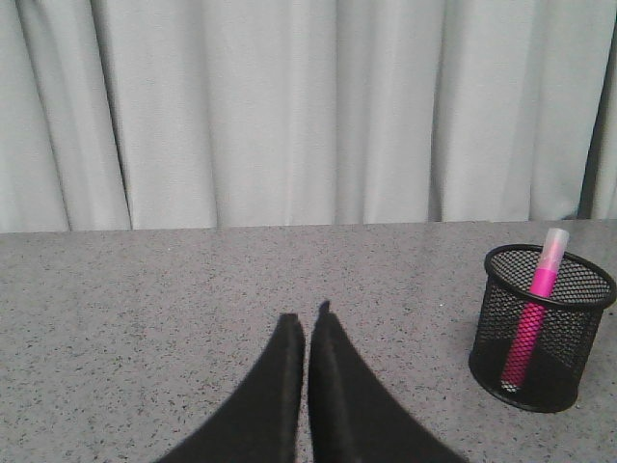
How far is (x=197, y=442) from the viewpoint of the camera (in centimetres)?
6.4

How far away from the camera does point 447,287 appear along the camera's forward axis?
510mm

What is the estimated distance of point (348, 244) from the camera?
596 millimetres

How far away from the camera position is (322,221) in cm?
64.3

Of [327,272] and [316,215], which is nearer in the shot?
[327,272]

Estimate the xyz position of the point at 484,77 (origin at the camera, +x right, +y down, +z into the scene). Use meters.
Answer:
(0.219, -0.168, 0.599)

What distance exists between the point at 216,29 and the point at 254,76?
0.067 m

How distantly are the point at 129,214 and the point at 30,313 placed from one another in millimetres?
189

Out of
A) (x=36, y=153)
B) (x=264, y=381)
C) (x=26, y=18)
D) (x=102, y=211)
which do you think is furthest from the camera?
(x=102, y=211)

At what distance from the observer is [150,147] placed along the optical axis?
56.3cm

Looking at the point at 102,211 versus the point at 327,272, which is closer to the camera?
the point at 327,272

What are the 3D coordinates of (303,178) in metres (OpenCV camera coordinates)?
(-0.008, -0.043, 0.606)

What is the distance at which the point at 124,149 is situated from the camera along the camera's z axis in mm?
561

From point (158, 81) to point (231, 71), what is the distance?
0.091 metres

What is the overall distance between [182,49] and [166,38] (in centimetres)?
2.1

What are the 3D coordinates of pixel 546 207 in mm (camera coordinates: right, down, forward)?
(362, -7, 732)

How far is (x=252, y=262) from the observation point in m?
0.542

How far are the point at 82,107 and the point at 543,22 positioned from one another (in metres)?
0.545

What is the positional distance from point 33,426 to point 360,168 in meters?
0.454

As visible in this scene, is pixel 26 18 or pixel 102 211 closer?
pixel 26 18

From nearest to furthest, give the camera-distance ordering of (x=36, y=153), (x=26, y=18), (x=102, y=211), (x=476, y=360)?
(x=476, y=360), (x=26, y=18), (x=36, y=153), (x=102, y=211)

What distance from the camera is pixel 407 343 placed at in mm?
421

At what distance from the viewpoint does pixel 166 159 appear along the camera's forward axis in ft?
1.884
